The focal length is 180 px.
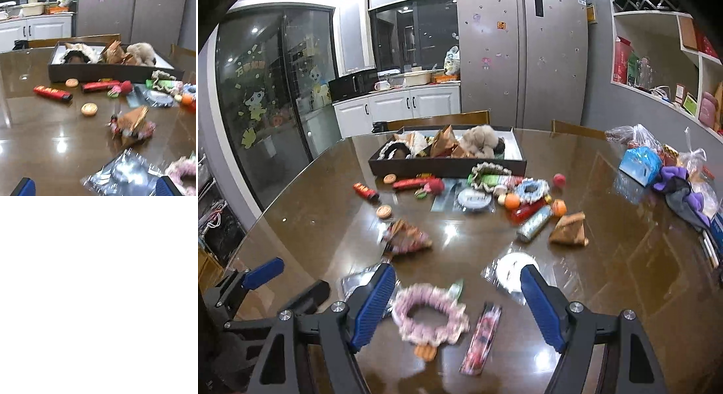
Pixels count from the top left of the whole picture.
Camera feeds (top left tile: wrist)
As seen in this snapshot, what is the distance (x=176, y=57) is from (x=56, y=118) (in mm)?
590

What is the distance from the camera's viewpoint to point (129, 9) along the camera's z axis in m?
1.32

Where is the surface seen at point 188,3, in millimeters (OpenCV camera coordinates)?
(812, -913, 1329)

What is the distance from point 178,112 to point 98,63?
18.9cm

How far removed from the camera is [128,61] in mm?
404

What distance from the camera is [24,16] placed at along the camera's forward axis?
1.63m

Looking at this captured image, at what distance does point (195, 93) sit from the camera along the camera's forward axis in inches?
13.55

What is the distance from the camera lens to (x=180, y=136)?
0.26 m

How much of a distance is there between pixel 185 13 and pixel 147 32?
45.8 centimetres

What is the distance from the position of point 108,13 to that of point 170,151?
1.33m

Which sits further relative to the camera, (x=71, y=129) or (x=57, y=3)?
(x=57, y=3)

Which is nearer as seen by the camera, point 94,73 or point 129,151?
point 129,151

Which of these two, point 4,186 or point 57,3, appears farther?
point 57,3

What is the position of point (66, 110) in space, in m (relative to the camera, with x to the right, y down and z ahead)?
(-0.053, 0.021, 0.297)

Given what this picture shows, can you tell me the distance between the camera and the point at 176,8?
1.33 metres

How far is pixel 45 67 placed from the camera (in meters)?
0.46

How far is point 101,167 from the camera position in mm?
198

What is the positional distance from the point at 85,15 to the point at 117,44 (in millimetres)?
1071

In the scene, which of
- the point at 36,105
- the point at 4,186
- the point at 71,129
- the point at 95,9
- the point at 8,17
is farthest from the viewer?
the point at 8,17

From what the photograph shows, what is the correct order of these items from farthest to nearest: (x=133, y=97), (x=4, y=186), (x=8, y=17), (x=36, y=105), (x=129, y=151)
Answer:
1. (x=8, y=17)
2. (x=133, y=97)
3. (x=36, y=105)
4. (x=129, y=151)
5. (x=4, y=186)

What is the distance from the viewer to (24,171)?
0.18m

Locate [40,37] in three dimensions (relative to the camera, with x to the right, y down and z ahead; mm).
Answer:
(-580, -647, 1705)

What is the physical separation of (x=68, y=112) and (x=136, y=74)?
18.5 cm
